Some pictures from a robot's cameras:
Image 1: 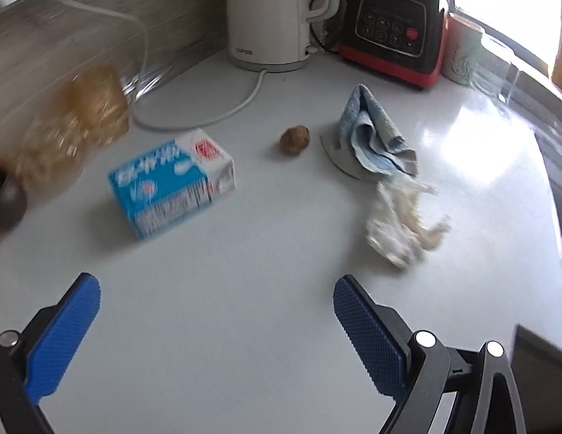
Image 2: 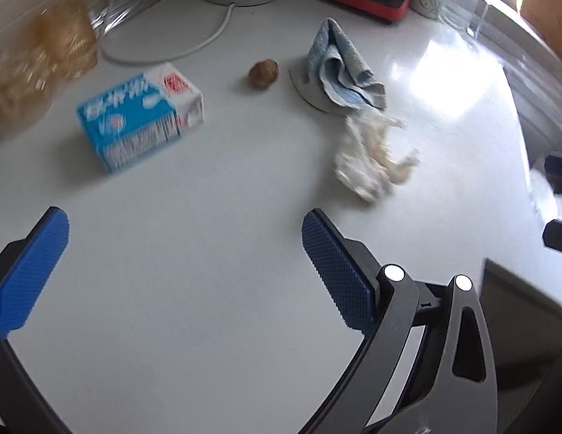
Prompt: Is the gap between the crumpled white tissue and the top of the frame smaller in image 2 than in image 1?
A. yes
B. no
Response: A

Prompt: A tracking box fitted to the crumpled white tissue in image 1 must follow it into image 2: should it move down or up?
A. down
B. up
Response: B

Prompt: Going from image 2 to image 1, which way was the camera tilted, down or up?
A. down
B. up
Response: B

